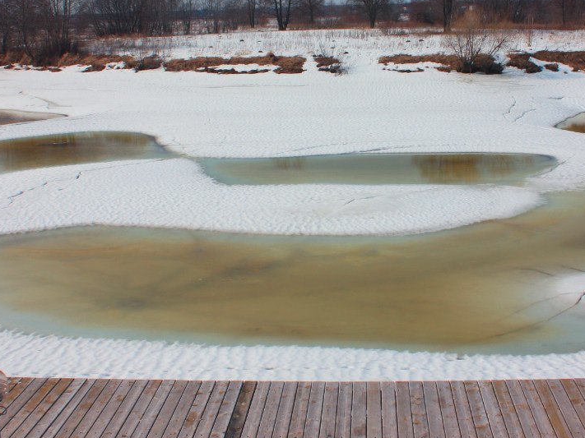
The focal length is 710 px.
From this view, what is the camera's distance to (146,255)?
10.9 m

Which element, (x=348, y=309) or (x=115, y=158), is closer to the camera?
(x=348, y=309)

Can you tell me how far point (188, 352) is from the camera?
7603 millimetres

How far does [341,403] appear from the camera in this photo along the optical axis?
19.2 ft

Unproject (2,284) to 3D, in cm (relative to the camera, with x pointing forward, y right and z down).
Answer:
(1001, -392, 88)

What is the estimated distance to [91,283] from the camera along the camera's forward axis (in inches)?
390

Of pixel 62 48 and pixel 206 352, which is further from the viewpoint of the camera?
pixel 62 48

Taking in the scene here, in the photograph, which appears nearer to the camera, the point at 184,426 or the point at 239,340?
the point at 184,426

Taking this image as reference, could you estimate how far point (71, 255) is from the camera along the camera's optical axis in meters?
11.1

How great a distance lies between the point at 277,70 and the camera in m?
34.4

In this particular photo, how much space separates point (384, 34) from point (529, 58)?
1144 centimetres

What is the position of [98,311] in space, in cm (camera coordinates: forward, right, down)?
(894, -236, 113)

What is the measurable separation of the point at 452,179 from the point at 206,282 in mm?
7549

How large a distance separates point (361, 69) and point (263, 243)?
23952 millimetres

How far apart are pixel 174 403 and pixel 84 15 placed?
53.5 meters

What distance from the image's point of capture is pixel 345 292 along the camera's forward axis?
9.19 metres

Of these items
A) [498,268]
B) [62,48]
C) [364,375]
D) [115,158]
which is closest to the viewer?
[364,375]

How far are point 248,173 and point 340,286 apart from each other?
7.39 metres

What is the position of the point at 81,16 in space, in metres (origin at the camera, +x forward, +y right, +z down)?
(53.66, -15.69, -15.20)

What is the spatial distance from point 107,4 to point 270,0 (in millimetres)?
14162

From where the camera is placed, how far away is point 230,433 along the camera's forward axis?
18.1ft

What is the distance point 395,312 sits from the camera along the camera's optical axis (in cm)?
854

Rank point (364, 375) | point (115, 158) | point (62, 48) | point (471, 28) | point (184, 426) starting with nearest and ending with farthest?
point (184, 426) → point (364, 375) → point (115, 158) → point (471, 28) → point (62, 48)
